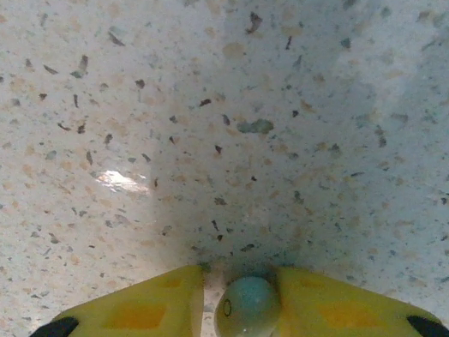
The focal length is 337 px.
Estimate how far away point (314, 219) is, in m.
0.081
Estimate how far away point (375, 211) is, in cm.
7.8
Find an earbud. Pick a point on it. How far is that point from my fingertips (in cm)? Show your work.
Where the fingertips would meet: at (238, 281), depth ≈ 9.3 cm
Earbud: at (248, 315), depth ≈ 8.0 cm
Ahead = object depth − fingertip depth = 8.0 − 9.3 = -1.3 cm
Right of the fingertips ≈ 0.2 cm
Down from the fingertips ≈ 0.3 cm
Total distance = √(ahead² + right² + down²) = √((-1.3)² + 0.2² + 0.3²) = 1.3 cm
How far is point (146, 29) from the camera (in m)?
0.064
